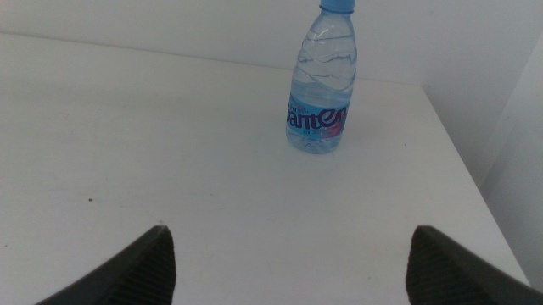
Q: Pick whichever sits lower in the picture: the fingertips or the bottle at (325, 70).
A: The fingertips.
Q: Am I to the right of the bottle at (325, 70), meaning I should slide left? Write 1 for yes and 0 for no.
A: 0
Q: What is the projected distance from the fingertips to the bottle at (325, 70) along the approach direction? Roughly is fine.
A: About 29 cm.
